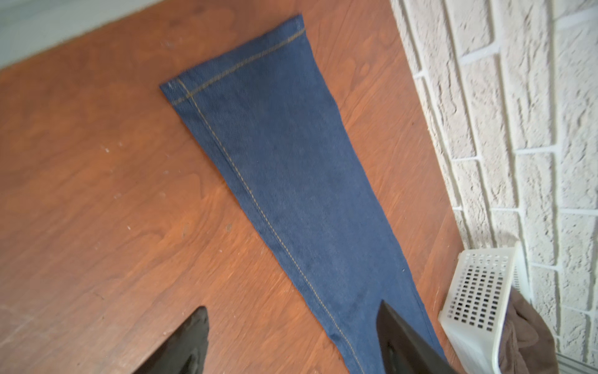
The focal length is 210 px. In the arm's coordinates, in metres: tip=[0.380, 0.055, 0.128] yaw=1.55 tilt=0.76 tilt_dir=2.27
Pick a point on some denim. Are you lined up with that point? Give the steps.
Denim: at (254, 104)
Going straight down, the gripper lands at: (216, 256)
Offset right in the image ~ 0.032 m
Offset up in the image ~ 0.131 m
Image right, in the arm's axes = (cos(yaw), sin(yaw)) = (cos(1.55), sin(1.55)) = (0.021, 1.000)
Image up, in the arm's axes = (-sin(yaw), cos(yaw)) = (-1.000, 0.021)
Move = offset right * image right + offset up * image up = 0.032 * (0.021, 1.000) + 0.131 * (-1.000, 0.021) = (-0.130, 0.035) m
New position = tip + move = (0.380, 0.055) + (-0.130, 0.035) = (0.250, 0.090) m
Length of the move = sqrt((-0.130)**2 + 0.035**2) = 0.135 m
Lined up (within 0.02 m)? 0.135 >= 0.02, so no
